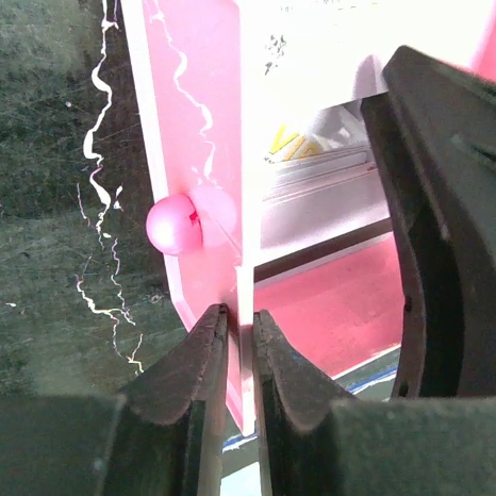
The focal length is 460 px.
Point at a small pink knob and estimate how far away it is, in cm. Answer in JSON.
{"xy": [174, 224], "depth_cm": 13.5}
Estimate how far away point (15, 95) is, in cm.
13.2
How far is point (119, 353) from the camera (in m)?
0.23
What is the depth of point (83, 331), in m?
0.20
